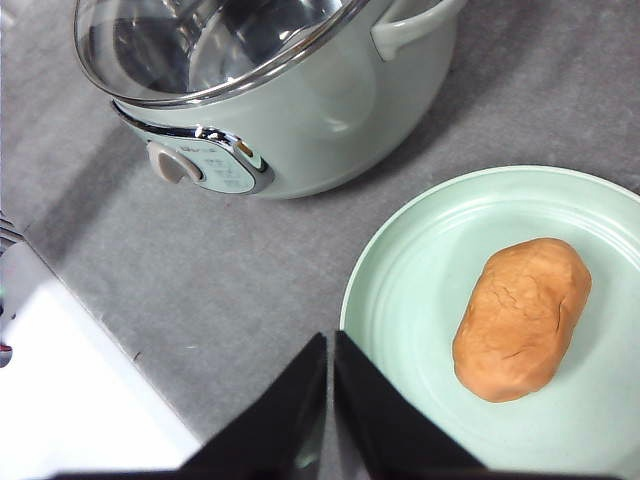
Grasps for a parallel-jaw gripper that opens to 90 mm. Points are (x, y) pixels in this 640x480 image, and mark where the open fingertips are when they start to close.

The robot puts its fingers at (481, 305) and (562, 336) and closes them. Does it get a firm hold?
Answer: No

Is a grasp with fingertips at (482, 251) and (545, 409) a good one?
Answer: Yes

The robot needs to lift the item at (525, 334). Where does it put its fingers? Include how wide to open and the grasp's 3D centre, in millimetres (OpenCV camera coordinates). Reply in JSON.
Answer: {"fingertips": [[455, 294], [592, 351]], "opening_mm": 72, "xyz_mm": [102, 44, 244]}

